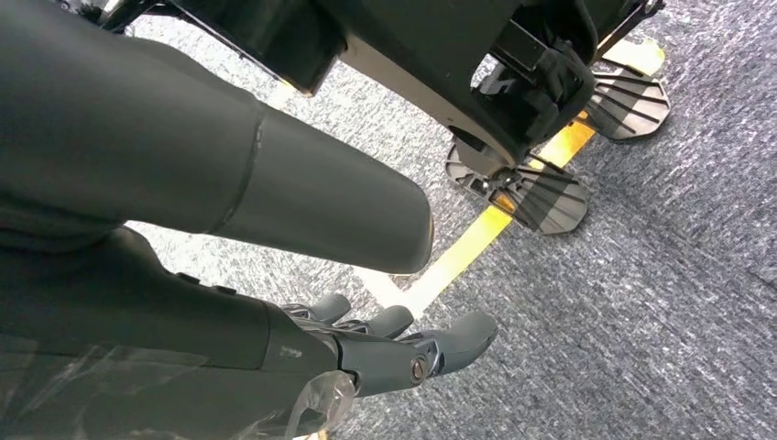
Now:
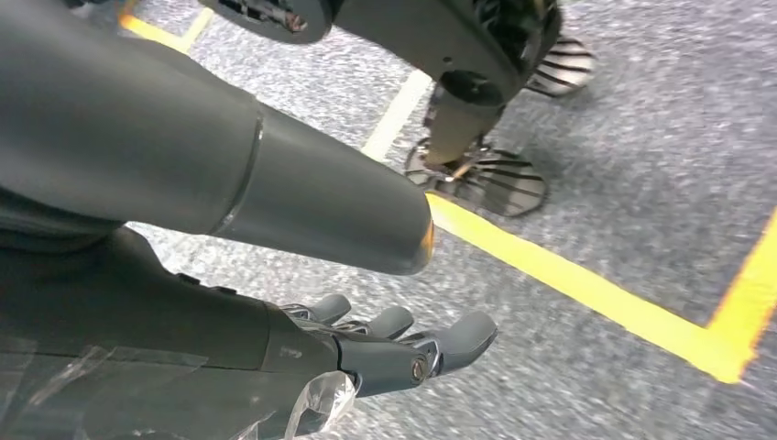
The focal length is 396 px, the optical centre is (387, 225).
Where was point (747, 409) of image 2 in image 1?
out of view
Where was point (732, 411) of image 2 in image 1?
out of view
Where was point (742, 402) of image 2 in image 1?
out of view
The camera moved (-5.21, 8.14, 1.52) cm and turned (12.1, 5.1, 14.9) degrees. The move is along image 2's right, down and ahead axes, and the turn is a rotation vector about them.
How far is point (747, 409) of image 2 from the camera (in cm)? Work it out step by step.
Match in image 1: out of view, so can't triangulate
Estimated depth ≈ 20.1 cm
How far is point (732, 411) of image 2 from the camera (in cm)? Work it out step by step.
Match in image 1: out of view, so can't triangulate
Estimated depth ≈ 20.2 cm
